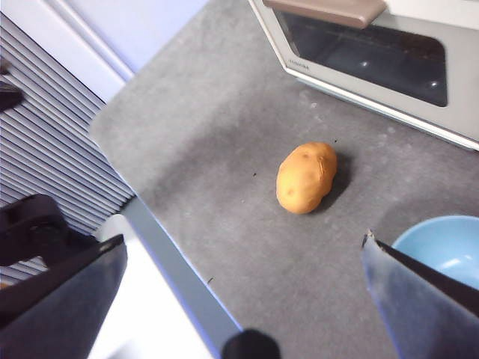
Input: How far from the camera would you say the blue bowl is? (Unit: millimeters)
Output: 316
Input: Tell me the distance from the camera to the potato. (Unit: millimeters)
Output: 385
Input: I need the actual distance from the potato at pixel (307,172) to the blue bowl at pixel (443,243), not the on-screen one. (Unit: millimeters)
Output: 149
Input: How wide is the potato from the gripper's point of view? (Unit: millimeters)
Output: 90
